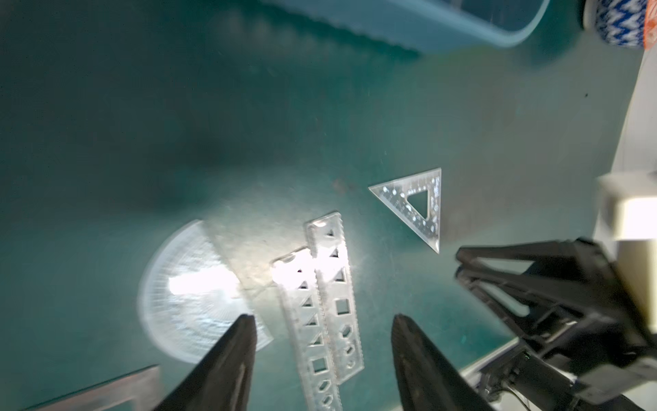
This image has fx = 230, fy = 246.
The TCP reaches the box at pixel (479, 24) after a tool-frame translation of 0.083 meters right, 0.111 meters up and 0.087 meters forward.
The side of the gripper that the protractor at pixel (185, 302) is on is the left.
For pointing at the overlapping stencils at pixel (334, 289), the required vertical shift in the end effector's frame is down.
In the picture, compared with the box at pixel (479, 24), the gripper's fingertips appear lower.
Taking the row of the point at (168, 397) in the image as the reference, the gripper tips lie above it.
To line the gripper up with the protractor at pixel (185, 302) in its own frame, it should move 0.089 meters left and 0.033 meters down.
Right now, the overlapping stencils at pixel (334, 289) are 0.105 meters from the gripper tips.
